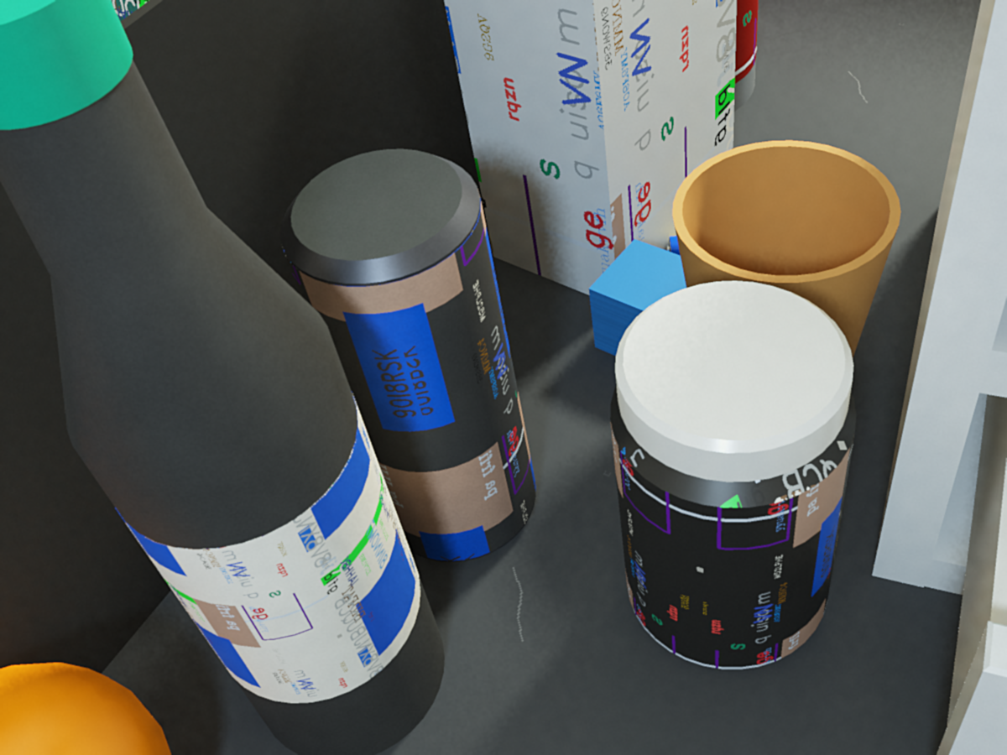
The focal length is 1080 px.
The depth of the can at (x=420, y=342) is 28.0cm.
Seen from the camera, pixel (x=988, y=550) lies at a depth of 27.0cm.
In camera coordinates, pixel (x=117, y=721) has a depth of 27.8cm.
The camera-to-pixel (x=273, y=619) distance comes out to 25.7cm.
